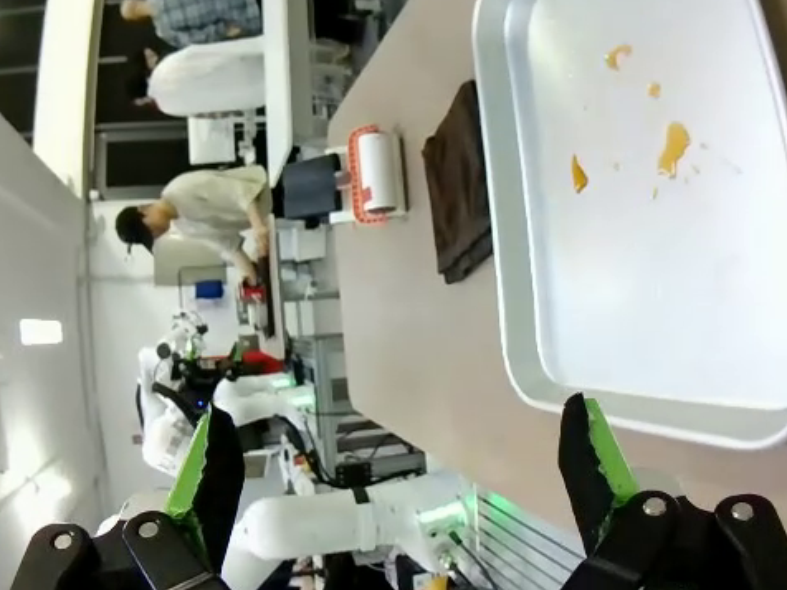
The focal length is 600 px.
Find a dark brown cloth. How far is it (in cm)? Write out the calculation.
Pixel: (453, 161)
Endpoints: (448, 112), (466, 274)
Span in the image = sqrt((466 - 448)^2 + (274 - 112)^2) = 163 px
True span: about 17.6 cm
Distance from the camera = focal length * true span / span in the image = 600 * 17.6 / 163 = 64.8 cm
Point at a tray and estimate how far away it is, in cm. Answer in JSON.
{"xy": [657, 291], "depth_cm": 34.3}
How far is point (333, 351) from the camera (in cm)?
259.3
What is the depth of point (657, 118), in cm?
33.5
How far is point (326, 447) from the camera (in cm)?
238.7
